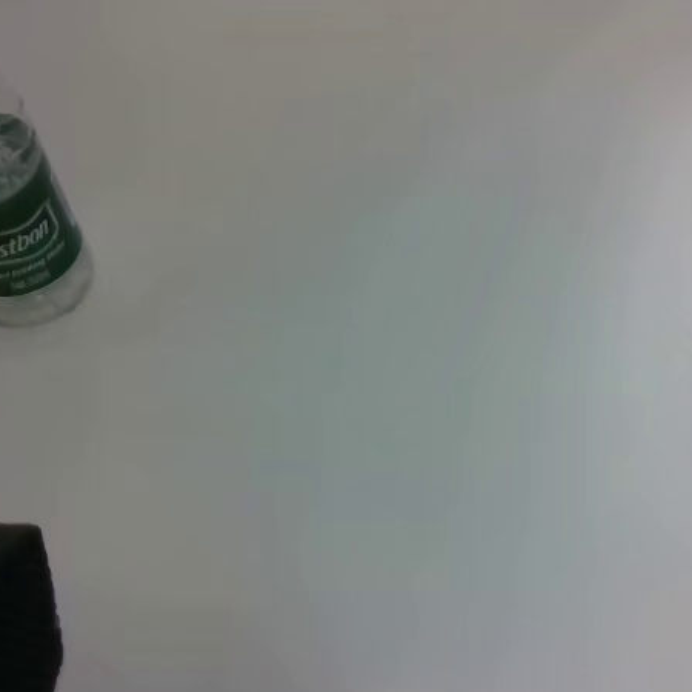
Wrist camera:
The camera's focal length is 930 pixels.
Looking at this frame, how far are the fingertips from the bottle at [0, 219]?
It's 22.3 cm.
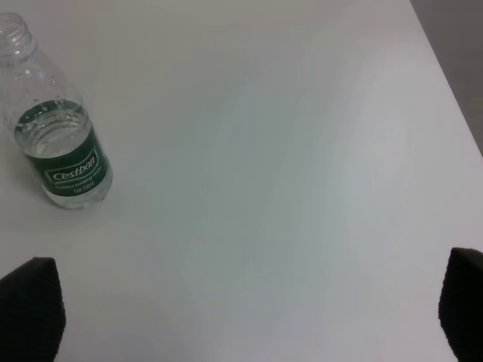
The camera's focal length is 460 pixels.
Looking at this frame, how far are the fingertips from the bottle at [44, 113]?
It's 26.8 cm.
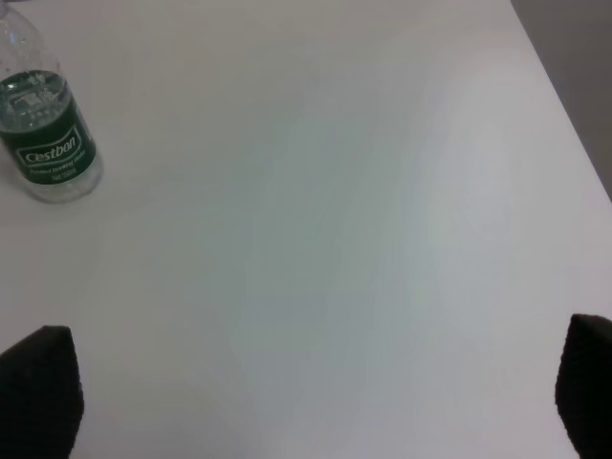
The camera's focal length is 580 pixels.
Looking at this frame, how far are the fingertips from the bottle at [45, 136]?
It's 22.3 cm.
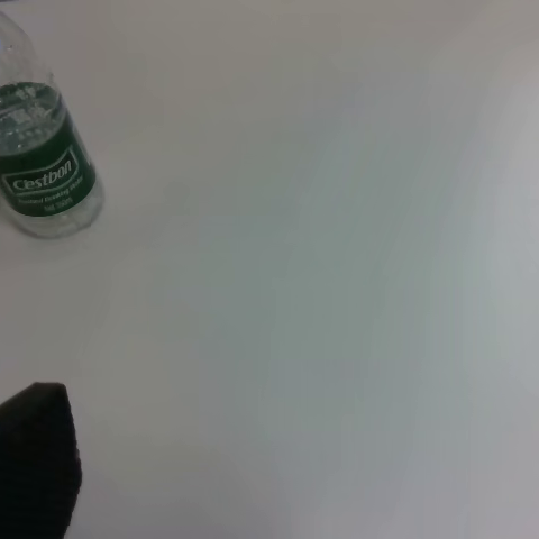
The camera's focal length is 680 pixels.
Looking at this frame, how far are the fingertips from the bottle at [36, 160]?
It's 22.3 cm.
